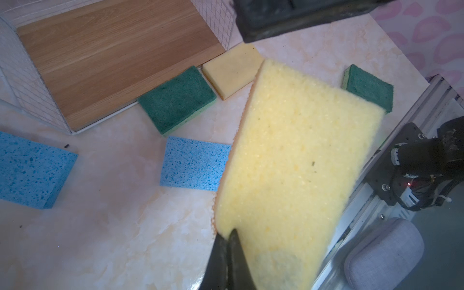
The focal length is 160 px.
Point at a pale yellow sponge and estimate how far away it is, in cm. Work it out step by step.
Location: (310, 126)
Endpoints: (229, 159), (343, 206)
Apparent size = √((343 − 229)² + (206 − 159)²) = 123 px
Real size ≈ 6.7 cm
Depth = focal length × real size ÷ apparent size = 160 × 6.7 ÷ 123 = 8.7 cm
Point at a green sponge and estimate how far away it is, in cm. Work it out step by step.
Location: (176, 101)
Endpoints: (150, 118), (205, 81)
Apparent size = √((205 − 150)² + (118 − 81)²) = 66 px
Real size ≈ 11.1 cm
Depth = focal length × real size ÷ apparent size = 160 × 11.1 ÷ 66 = 26.9 cm
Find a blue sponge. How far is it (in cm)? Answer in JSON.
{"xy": [36, 165], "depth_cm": 22.0}
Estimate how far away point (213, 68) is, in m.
0.299
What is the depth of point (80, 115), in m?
0.248
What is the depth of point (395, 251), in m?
0.263
